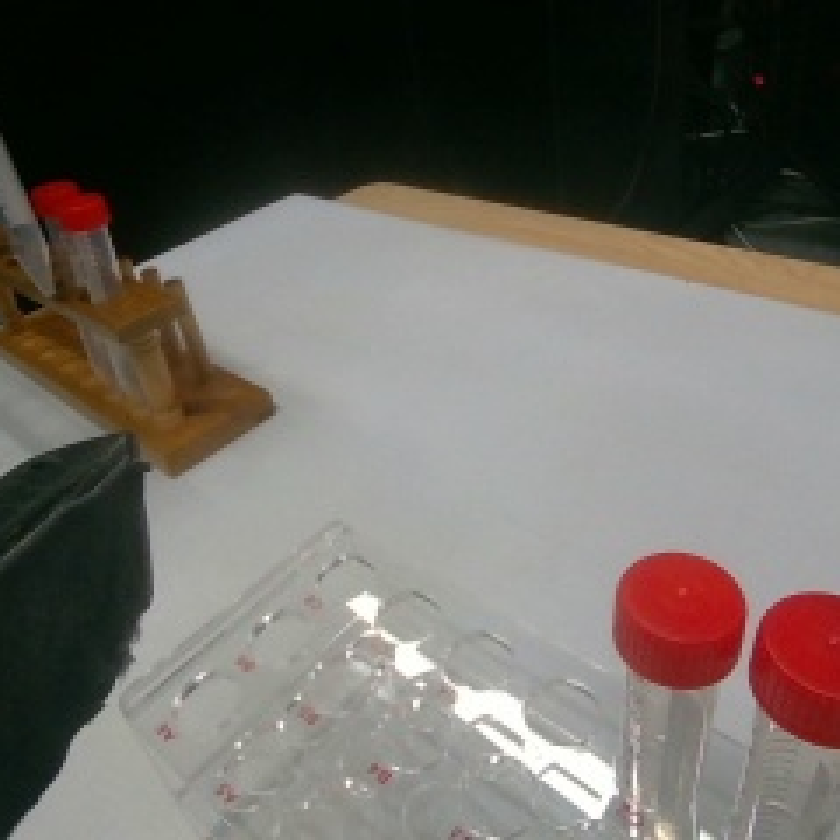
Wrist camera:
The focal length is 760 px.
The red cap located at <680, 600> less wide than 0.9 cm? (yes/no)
No.
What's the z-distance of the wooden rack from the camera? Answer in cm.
About 40.3 cm.
